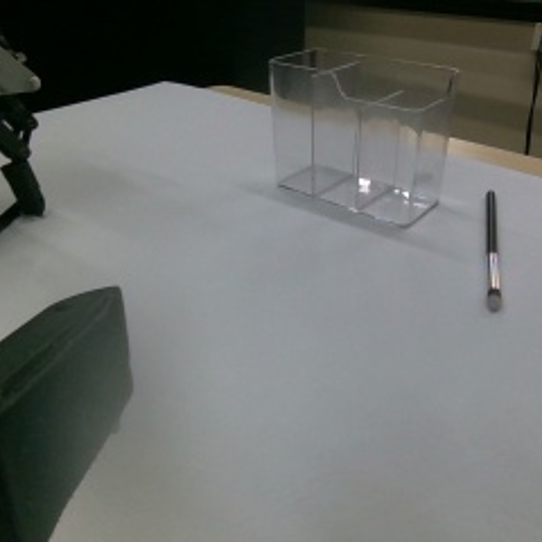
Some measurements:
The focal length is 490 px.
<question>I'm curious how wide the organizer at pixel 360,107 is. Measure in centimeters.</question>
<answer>Approximately 13.2 centimeters.</answer>
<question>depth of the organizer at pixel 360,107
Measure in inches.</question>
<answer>Approximately 12.9 inches.</answer>
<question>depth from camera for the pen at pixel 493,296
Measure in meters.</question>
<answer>Approximately 0.279 meters.</answer>
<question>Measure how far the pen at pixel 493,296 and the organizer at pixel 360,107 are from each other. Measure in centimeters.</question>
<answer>Approximately 15.1 centimeters.</answer>
